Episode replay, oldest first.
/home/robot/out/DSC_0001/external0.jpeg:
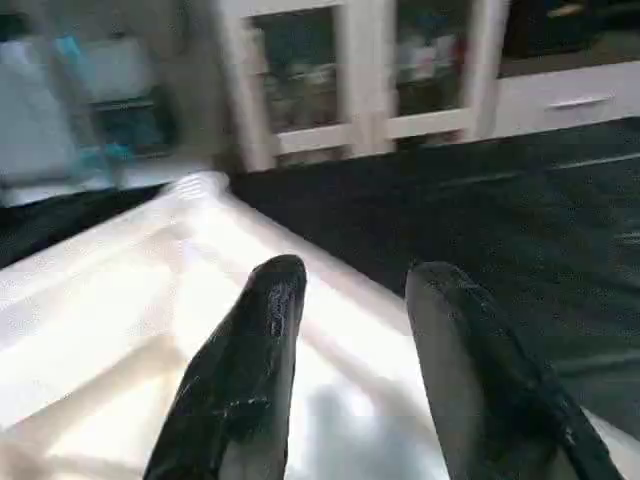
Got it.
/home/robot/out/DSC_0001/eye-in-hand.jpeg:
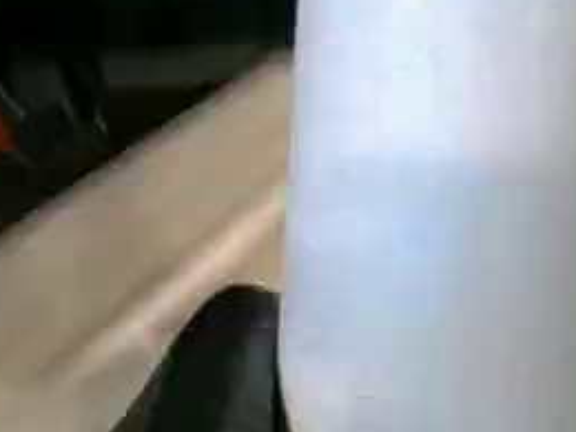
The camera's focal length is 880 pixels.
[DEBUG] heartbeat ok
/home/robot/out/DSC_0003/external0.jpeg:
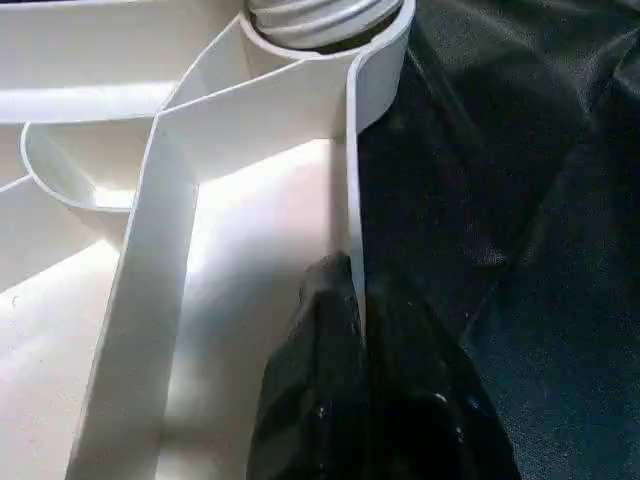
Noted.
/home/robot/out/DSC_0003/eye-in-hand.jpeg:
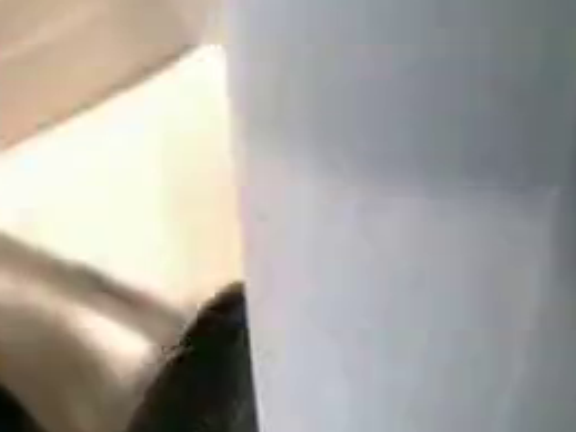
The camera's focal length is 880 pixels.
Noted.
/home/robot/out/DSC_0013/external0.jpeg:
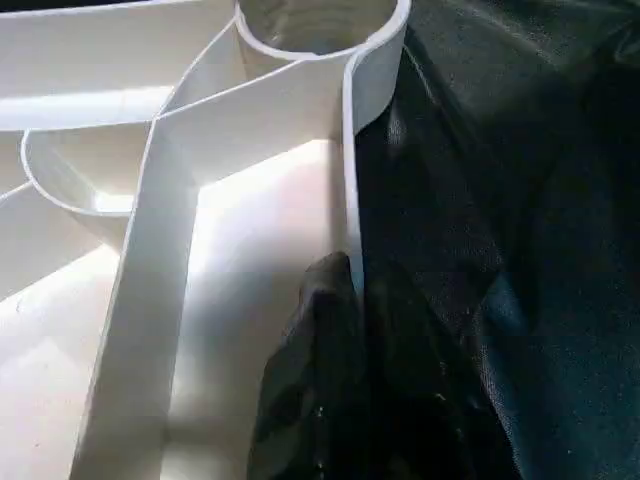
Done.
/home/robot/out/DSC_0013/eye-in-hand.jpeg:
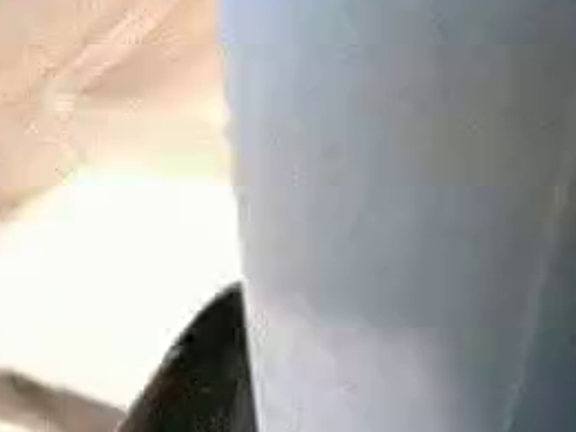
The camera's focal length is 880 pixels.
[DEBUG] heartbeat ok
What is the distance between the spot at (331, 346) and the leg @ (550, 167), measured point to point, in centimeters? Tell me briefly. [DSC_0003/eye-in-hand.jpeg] 2.1 cm
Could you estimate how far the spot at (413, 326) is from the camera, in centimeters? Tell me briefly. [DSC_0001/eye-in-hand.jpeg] About 7.4 cm from the camera.
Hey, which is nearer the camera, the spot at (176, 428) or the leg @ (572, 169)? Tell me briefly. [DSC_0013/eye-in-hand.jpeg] Going with the leg @ (572, 169).
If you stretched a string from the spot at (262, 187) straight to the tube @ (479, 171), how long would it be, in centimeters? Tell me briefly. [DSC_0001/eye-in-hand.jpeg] Close to 40.8 cm.
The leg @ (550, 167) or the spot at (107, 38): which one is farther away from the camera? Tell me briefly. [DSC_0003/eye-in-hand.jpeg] The spot at (107, 38).
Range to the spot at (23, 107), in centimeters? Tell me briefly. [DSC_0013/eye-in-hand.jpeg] Depth: 40.0 cm.
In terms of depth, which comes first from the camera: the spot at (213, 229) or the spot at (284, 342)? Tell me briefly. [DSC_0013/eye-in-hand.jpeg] Going with the spot at (284, 342).
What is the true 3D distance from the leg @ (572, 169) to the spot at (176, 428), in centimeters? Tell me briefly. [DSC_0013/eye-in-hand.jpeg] ~4.2 cm
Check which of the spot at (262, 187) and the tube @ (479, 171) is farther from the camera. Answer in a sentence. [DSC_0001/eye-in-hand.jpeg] It's the spot at (262, 187).
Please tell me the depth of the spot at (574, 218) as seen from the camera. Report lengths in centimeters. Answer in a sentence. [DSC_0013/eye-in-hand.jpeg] It's roughly 4.6 cm from the lens.
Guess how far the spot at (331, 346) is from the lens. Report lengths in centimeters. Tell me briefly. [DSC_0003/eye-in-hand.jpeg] 5.9 cm or so.
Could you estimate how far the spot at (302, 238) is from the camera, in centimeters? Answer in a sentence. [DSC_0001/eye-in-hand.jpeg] The spot at (302, 238) sits about 8.4 cm away.
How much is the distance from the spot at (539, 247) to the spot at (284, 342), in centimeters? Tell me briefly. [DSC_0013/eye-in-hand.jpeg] Roughly 2.2 cm.
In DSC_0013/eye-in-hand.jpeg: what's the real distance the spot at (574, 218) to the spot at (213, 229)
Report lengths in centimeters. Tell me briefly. Somewhere around 27.8 cm.
